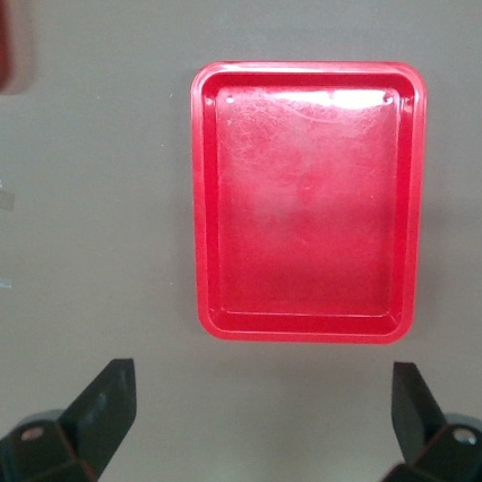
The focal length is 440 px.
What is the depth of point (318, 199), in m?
0.539
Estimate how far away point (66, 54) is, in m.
0.521
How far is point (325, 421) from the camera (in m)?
0.594
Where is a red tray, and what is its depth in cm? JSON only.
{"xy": [308, 148], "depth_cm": 52.8}
